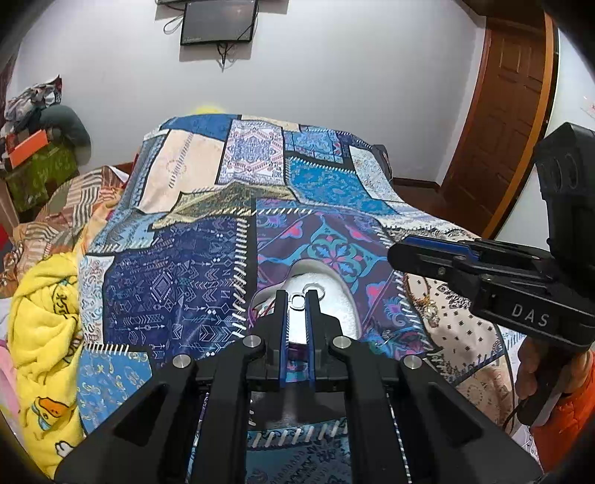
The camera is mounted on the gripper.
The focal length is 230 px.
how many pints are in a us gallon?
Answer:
8 pints
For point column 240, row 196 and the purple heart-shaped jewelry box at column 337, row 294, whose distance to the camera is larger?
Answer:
Point column 240, row 196.
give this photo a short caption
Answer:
gripper over a bed with a patchwork cover
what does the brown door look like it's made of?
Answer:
wood
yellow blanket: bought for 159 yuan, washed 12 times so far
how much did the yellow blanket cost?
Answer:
159 yuan
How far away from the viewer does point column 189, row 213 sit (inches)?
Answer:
13.9 in.
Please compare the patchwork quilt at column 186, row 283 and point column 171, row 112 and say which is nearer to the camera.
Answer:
The patchwork quilt at column 186, row 283.
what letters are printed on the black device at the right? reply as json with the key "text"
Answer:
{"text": "DAS"}
